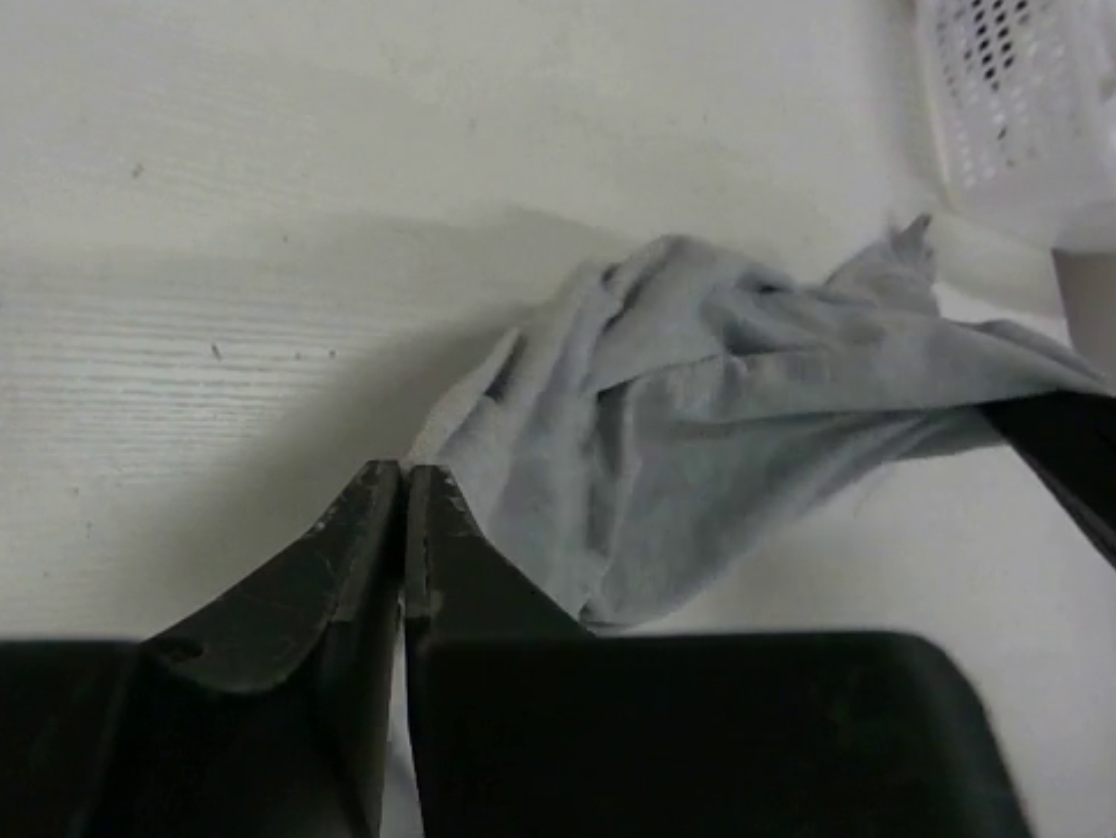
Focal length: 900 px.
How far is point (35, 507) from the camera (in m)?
0.258
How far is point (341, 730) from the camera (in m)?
0.058
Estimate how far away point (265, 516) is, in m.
0.296
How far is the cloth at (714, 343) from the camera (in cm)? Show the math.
Real size: about 12.2 cm
Opposite edges: (662, 241), (801, 511)
Size in pixels = sqrt((801 - 662)^2 + (511 - 241)^2) = 304 px
Distance from the camera = focal length * real size / size in pixels = 900 * 12.2 / 304 = 36.1 cm
